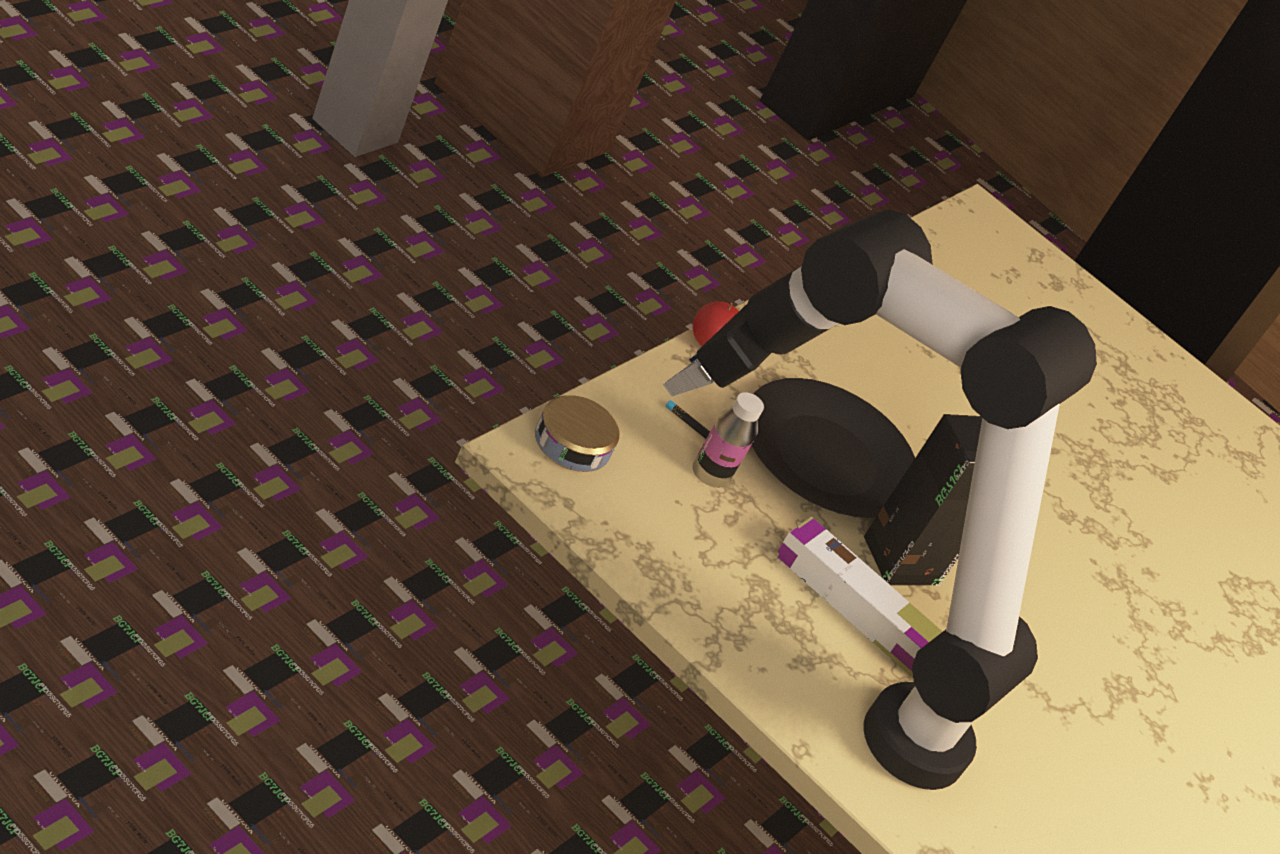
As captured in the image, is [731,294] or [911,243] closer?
[911,243]

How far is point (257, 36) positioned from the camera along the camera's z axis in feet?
12.526

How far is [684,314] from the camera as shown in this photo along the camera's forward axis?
3683 mm

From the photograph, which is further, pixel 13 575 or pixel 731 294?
pixel 731 294

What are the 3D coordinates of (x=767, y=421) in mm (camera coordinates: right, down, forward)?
(143, -6, 2183)

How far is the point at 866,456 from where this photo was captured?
2213 millimetres

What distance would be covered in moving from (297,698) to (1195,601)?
1234 mm

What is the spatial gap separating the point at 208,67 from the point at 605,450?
197.8cm

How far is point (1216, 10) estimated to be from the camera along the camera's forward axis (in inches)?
159.61

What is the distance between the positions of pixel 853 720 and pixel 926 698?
0.363 feet

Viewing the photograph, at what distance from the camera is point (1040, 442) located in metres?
1.693

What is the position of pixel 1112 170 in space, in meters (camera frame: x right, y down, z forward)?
(1.051, -0.571, 4.327)

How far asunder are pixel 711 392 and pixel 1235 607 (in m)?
0.667

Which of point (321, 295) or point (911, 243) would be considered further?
point (321, 295)

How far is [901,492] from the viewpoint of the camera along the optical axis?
2.056 meters

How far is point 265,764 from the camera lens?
103.63 inches

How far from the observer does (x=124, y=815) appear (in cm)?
250.0
